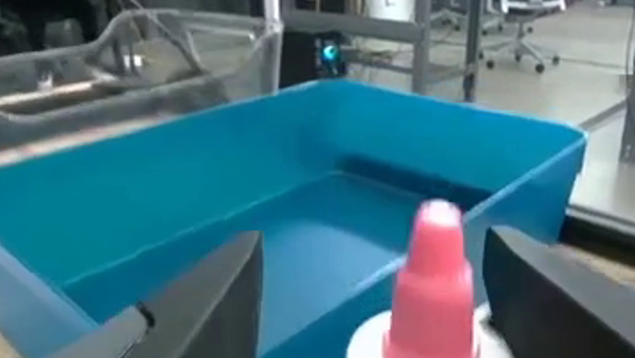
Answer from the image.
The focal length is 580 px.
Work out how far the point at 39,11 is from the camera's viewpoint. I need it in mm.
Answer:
4021
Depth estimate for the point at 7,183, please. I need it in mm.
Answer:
263
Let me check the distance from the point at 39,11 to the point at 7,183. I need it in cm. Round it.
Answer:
433
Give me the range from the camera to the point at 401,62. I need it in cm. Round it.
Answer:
350
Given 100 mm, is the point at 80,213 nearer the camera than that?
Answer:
No.
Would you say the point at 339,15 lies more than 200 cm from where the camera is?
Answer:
Yes.
